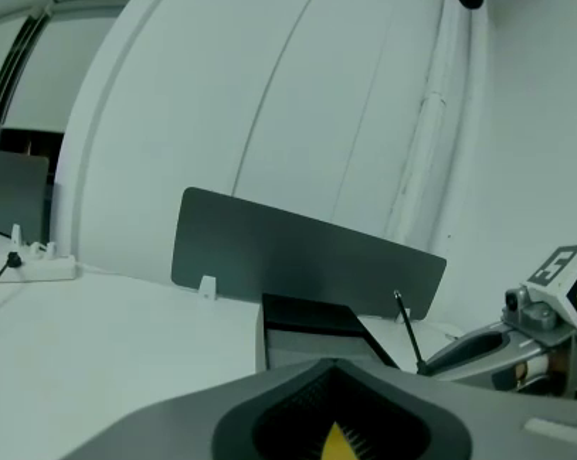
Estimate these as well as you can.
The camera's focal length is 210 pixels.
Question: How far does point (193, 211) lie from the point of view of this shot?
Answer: 492 mm

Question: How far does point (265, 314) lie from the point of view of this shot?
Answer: 357 mm

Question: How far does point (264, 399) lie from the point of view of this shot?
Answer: 62 mm

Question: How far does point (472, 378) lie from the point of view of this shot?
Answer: 100 mm

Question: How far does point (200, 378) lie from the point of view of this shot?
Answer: 269 mm

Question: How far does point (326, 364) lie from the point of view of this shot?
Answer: 96 mm

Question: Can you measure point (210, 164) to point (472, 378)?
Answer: 683 mm

